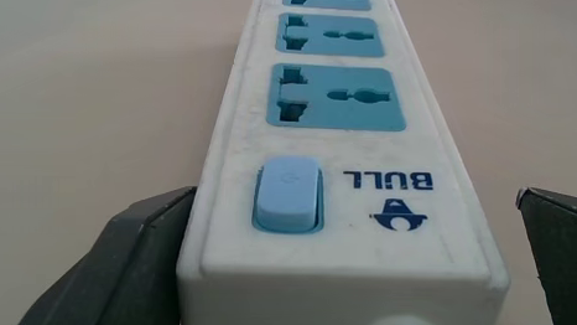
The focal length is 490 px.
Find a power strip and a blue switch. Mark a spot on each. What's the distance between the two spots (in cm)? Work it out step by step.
Power strip: at (339, 242), depth ≈ 8.2 cm
Blue switch: at (290, 180), depth ≈ 8.9 cm
Gap across the image ≈ 1.3 cm
Depth gap = 8.9 − 8.2 = 0.7 cm
Distance = √(gap across the image² + depth gap²) = √(1.3² + 0.7²) = 1.5 cm
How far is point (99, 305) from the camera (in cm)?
6.1
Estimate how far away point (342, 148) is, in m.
0.104
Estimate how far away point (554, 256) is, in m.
0.090
